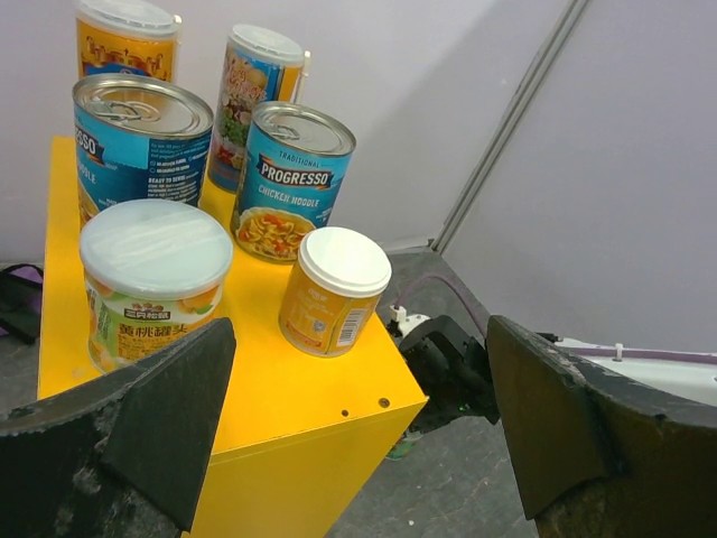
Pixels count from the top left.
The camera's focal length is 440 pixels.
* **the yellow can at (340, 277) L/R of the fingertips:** Left
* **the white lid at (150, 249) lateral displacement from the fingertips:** Left 10.8 centimetres
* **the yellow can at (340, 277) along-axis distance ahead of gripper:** 9.5 centimetres
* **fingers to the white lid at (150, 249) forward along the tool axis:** 7.1 centimetres
